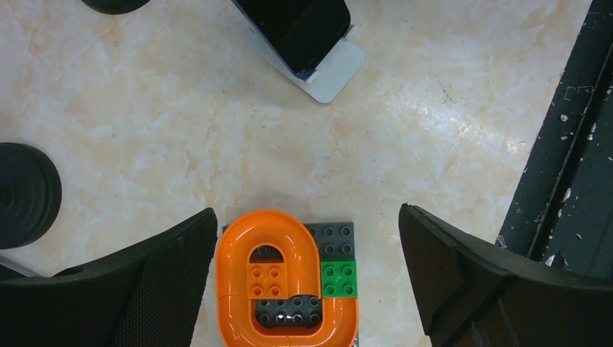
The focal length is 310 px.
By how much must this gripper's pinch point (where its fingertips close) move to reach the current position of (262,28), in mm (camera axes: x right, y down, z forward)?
(-35, -122, 72)

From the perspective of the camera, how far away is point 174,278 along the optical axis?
99 millimetres

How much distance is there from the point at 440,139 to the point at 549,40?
14.3 centimetres

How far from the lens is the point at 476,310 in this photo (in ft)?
0.277

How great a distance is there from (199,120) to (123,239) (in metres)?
0.147

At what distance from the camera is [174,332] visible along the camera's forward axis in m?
0.100

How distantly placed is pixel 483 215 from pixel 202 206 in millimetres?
276

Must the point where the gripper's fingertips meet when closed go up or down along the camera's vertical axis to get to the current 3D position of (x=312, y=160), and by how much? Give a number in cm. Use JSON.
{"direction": "up", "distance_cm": 3.2}

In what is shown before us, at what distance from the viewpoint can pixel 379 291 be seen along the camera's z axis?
0.299m

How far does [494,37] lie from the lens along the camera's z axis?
0.995ft

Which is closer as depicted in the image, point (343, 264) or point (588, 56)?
point (343, 264)

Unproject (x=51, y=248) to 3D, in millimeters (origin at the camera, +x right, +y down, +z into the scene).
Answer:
(-276, 79, 328)

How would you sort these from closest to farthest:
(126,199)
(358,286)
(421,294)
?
(421,294) → (358,286) → (126,199)

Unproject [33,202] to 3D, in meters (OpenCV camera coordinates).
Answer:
(-0.284, 0.030, 0.316)

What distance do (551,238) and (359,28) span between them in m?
0.272

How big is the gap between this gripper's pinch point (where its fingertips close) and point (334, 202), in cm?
16.0

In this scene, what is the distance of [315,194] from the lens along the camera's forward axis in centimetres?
30.9

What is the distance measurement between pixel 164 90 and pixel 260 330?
0.259 meters

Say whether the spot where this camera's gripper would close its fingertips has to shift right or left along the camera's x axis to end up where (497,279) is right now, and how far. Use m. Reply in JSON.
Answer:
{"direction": "right", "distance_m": 0.045}

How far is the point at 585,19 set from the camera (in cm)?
30.0

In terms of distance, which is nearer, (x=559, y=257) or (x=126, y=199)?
(x=559, y=257)

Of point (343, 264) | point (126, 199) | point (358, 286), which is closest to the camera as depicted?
point (343, 264)

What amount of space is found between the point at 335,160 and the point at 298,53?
0.108m

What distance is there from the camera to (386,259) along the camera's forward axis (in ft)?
0.984

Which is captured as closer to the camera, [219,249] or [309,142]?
[219,249]

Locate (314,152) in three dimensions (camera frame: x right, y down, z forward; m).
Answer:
(0.003, -0.021, 0.312)

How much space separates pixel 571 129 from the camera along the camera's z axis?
29.8cm
